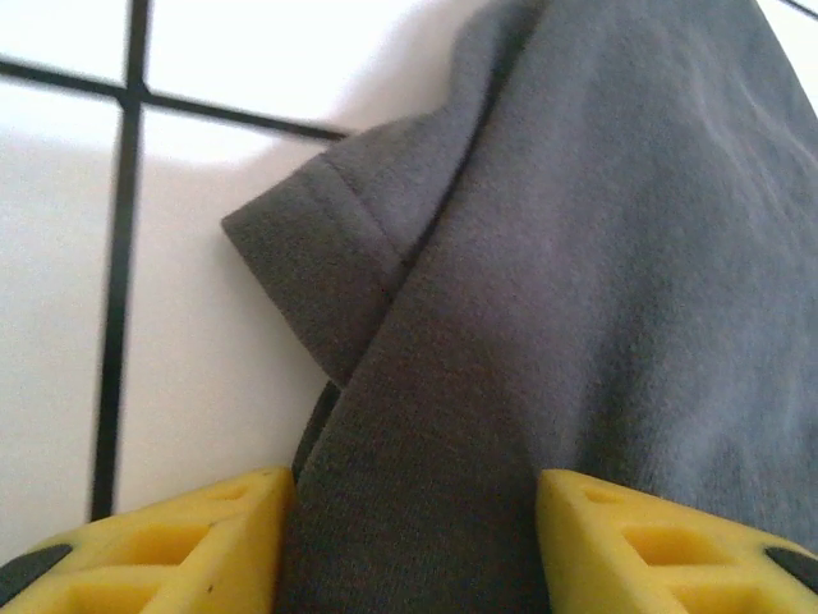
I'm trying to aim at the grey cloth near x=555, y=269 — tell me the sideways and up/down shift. 1.2 inches right and 1.3 inches up to line up with the grey cloth near x=555, y=269.
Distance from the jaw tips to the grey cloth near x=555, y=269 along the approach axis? That'd be 1.3 inches.
